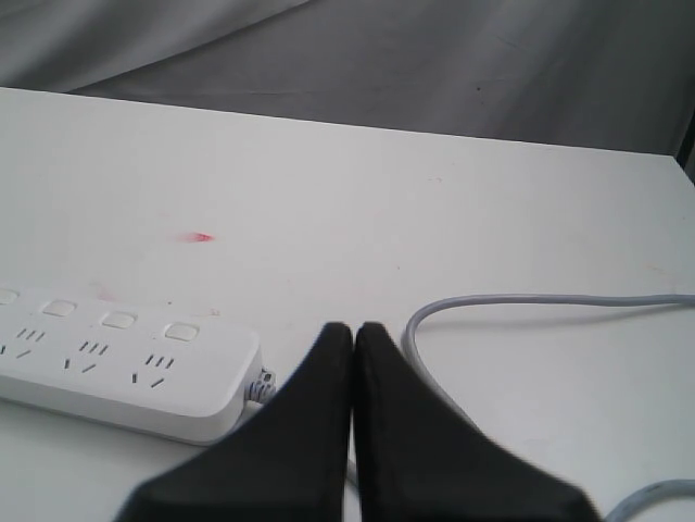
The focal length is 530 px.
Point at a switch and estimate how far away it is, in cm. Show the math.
Position in the image: (181, 332)
Edges: (167, 329), (196, 334)
Size in pixels = √((196 − 167)² + (334 − 329)²) = 29 px
Real size ≈ 1.9 cm
Distance from the camera = focal length × real size / size in pixels = 530 × 1.9 / 29 = 34.7 cm
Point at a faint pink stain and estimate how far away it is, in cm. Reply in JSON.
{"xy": [189, 236], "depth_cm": 46.8}
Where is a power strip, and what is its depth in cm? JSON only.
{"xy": [155, 372], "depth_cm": 29.8}
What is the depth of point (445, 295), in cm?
41.9
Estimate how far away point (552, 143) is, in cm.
126.9
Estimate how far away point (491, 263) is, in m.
0.455
